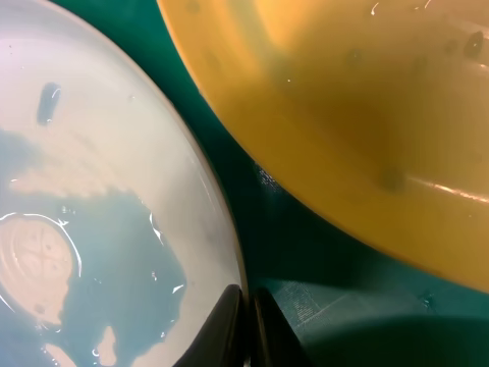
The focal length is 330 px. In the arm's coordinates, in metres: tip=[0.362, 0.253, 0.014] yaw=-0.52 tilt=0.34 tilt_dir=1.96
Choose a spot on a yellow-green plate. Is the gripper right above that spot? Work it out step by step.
Yellow-green plate: at (381, 122)
Where the gripper would land: (256, 280)
Gap right in the picture ≈ 0.033 m
Gap up in the picture ≈ 0.051 m
Picture right, in the arm's axes = (cos(yaw), sin(yaw)) = (cos(-0.52), sin(-0.52)) = (0.868, -0.497)
Picture up, in the arm's axes = (-sin(yaw), cos(yaw)) = (0.497, 0.868)
Move = gap right × picture right + gap up × picture up = 0.033 × (0.868, -0.497) + 0.051 × (0.497, 0.868) = (0.054, 0.028) m
Target = tip + move = (0.362, 0.253) + (0.054, 0.028) = (0.416, 0.281) m
Length of the move = √(0.054² + 0.028²) = 0.061 m
Lined up (within 0.02 m)? 0.061 ≥ 0.02, so no
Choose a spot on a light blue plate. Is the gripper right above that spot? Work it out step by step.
Light blue plate: at (46, 205)
Where the gripper would land: (256, 280)
Gap right in the picture ≈ -0.079 m
Gap up in the picture ≈ 0.021 m
Picture right, in the arm's axes = (cos(yaw), sin(yaw)) = (cos(-0.52), sin(-0.52)) = (0.868, -0.497)
Picture up, in the arm's axes = (-sin(yaw), cos(yaw)) = (0.497, 0.868)
Move = gap right × picture right + gap up × picture up = -0.079 × (0.868, -0.497) + 0.021 × (0.497, 0.868) = (-0.058, 0.057) m
Target = tip + move = (0.362, 0.253) + (-0.058, 0.057) = (0.304, 0.310) m
Length of the move = √((-0.058)² + 0.057²) = 0.081 m
Lined up (within 0.02 m)? 0.081 ≥ 0.02, so no
